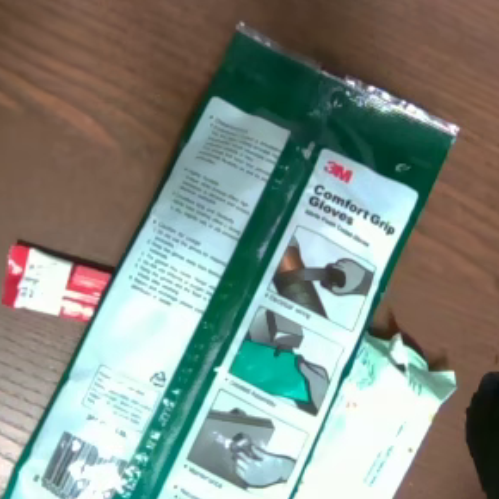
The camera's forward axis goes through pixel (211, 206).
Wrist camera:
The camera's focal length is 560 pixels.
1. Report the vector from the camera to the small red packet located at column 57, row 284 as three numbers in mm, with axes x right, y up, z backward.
(-84, -43, -304)
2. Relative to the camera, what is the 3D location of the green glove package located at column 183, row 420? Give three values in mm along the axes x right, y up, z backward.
(-15, -109, -284)
